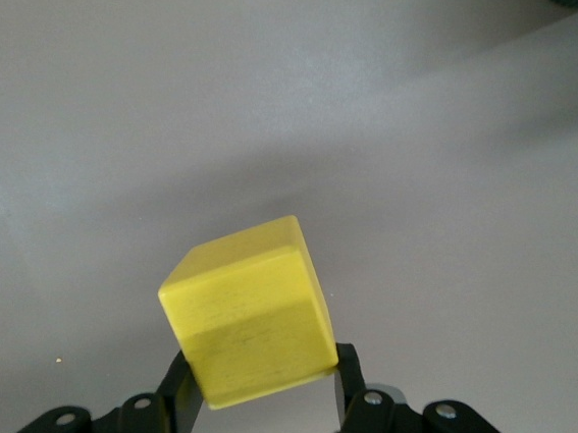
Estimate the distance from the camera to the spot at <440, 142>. 38.0cm
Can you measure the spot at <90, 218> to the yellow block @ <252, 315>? 33.4cm
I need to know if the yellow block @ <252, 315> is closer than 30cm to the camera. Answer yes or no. Yes
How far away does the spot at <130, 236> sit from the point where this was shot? 41.1cm
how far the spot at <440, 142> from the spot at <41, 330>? 47.1cm
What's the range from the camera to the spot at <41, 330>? 43.8cm
